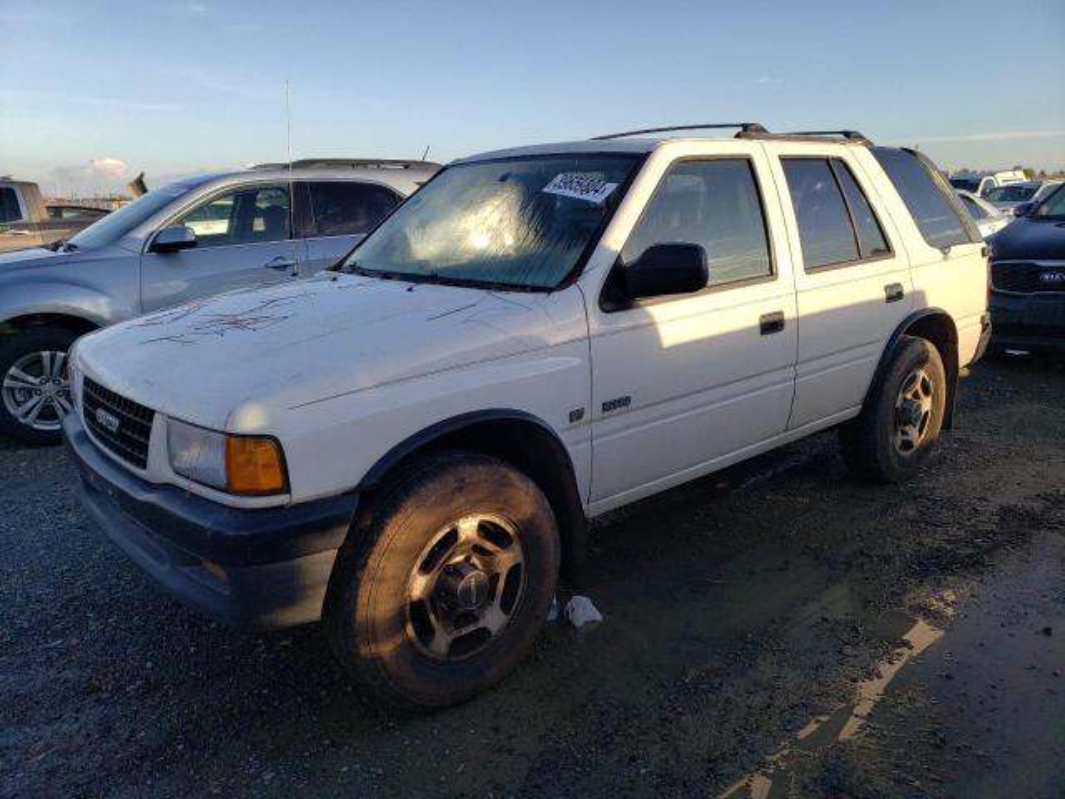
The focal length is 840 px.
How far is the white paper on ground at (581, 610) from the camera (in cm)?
335.7
